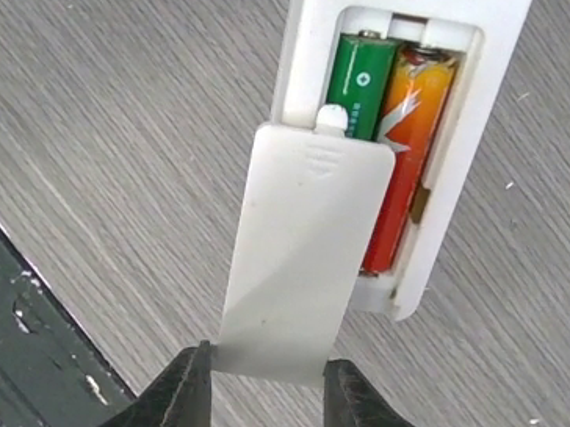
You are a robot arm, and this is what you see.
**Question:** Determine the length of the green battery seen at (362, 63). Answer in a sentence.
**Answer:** The longest side of the green battery seen at (362, 63) is approximately 0.6 in.

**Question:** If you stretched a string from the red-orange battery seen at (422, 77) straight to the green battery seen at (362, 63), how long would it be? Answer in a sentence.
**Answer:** The distance of the red-orange battery seen at (422, 77) from the green battery seen at (362, 63) is about 0.4 in.

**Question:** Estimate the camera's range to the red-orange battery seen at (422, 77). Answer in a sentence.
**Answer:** The red-orange battery seen at (422, 77) lies at roughly 4.4 in from the camera.

